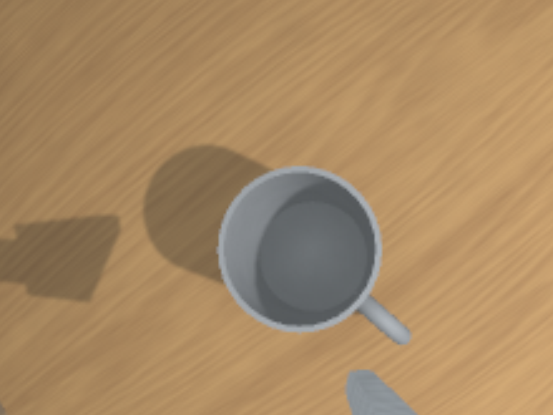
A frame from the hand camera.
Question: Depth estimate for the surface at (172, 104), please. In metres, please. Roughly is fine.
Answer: 0.36 m.

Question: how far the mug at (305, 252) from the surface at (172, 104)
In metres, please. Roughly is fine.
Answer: 0.15 m.

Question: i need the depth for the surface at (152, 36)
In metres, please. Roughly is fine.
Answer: 0.37 m.

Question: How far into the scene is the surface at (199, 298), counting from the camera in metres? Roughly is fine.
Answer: 0.34 m.

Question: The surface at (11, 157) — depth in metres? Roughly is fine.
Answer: 0.38 m.

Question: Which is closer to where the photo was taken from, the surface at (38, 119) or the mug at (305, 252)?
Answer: The mug at (305, 252).

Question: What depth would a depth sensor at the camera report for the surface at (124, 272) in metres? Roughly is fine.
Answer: 0.35 m.

